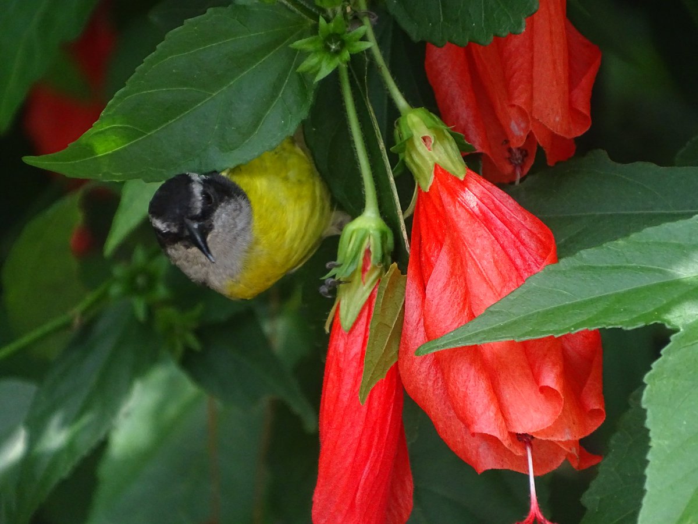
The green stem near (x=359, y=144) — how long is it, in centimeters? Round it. 3cm or so.
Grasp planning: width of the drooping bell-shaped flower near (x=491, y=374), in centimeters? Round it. About 3cm across.
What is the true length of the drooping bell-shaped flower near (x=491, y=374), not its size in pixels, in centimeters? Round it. Somewhere around 6cm.
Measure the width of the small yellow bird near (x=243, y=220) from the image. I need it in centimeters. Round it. That'd be about 4cm.
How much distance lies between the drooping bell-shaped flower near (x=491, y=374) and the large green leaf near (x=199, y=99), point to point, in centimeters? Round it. About 7cm.
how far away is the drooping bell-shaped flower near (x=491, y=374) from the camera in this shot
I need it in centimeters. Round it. I'd estimate 21cm.
